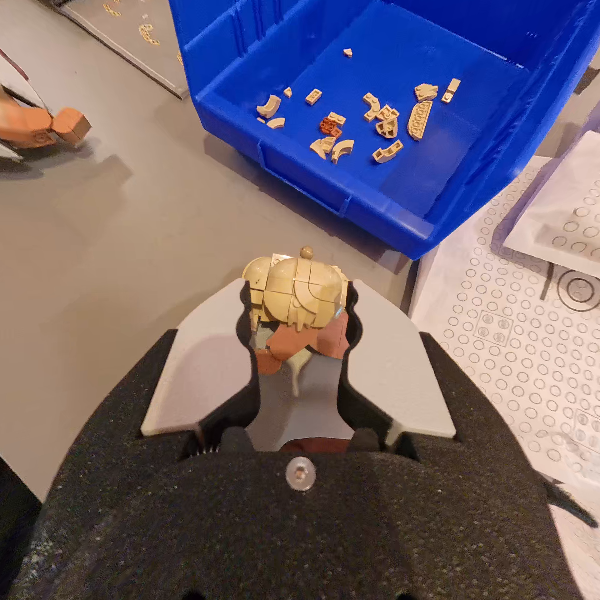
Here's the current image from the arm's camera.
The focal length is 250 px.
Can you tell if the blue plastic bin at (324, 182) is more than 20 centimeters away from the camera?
no
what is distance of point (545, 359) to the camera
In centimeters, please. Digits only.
15.3
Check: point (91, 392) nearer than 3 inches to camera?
no
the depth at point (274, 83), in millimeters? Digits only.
236
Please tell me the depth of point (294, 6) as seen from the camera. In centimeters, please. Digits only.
21.1
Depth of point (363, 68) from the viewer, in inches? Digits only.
10.3
